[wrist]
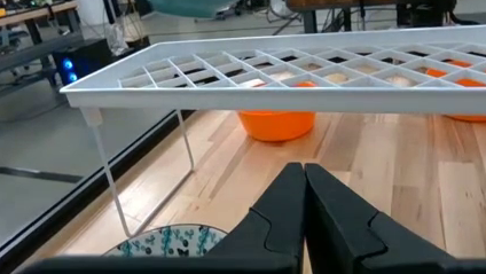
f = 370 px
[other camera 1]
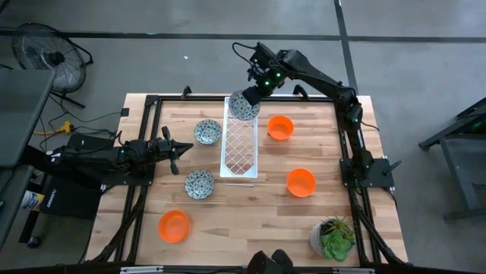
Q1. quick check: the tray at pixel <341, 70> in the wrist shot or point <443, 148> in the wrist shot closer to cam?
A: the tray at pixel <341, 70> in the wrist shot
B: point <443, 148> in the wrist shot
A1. A

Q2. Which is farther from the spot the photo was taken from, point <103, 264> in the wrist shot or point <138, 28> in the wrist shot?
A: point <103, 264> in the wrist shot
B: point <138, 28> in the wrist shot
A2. B

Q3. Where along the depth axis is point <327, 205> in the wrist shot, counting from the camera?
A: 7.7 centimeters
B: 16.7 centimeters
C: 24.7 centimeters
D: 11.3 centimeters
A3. A

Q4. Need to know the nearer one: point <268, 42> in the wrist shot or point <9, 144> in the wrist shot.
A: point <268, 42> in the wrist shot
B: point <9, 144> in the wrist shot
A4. A

